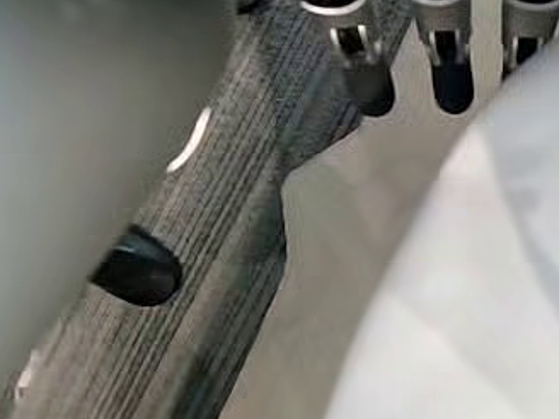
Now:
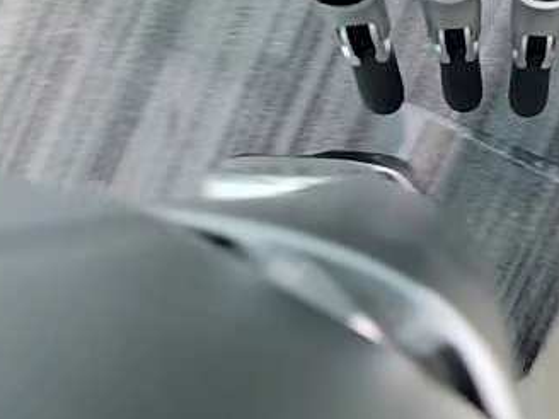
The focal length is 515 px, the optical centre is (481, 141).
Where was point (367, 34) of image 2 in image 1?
on the gripper
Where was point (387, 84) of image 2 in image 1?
on the gripper
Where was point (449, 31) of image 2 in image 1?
on the gripper
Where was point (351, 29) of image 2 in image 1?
on the gripper
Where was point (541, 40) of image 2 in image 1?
on the gripper
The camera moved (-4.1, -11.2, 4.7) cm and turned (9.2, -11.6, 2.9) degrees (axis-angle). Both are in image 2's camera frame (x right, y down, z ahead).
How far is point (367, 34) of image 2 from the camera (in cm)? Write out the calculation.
Match in image 1: it moves with the camera, so can't triangulate
Estimated depth ≈ 14.5 cm
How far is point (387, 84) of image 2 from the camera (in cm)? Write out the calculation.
Match in image 1: it moves with the camera, so can't triangulate
Estimated depth ≈ 17.0 cm
